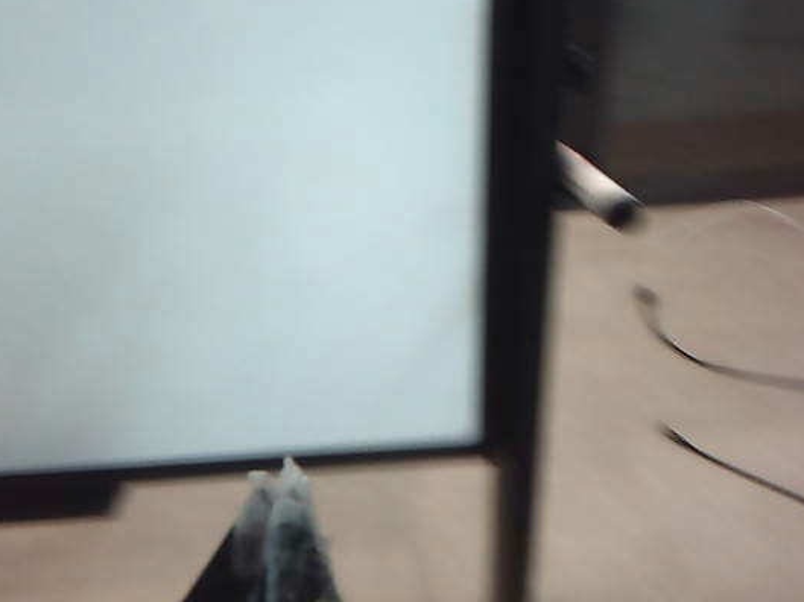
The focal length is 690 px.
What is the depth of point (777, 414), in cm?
131.5
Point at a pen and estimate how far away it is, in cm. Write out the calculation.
Location: (593, 187)
Edge pixels: (581, 202), (604, 173)
Size in pixels = √((604 - 581)² + (202 - 173)²) = 37 px
True size ≈ 1.6 cm
Distance from the camera = focal length · true size / size in pixels = 690 · 1.6 / 37 = 29.8 cm
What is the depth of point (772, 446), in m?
1.247
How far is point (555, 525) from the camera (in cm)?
112.8
